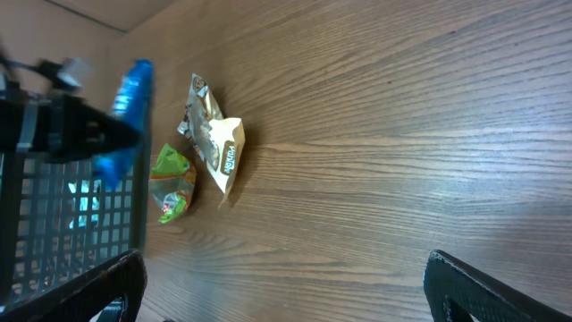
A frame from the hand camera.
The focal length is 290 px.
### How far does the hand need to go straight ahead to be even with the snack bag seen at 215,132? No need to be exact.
~15 in

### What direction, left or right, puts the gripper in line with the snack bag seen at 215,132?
left

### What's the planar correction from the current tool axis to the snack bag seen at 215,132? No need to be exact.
5 in left; 4 in down

